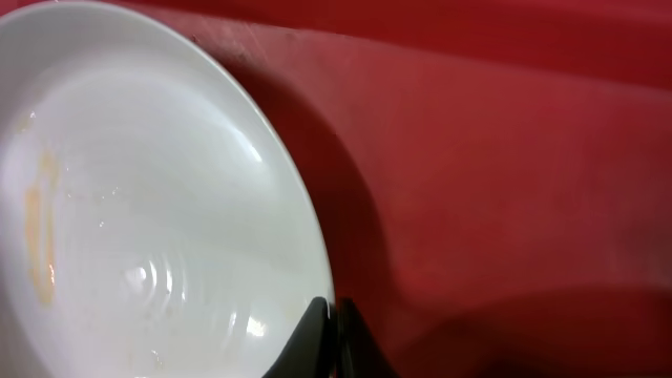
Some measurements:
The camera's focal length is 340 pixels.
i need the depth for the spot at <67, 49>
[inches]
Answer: 4.8 inches
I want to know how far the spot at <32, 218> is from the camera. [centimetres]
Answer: 14.3 centimetres
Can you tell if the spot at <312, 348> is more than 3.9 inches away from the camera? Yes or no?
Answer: No
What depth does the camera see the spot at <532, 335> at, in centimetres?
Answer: 9.7 centimetres
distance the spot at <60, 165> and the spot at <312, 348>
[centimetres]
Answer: 13.3 centimetres
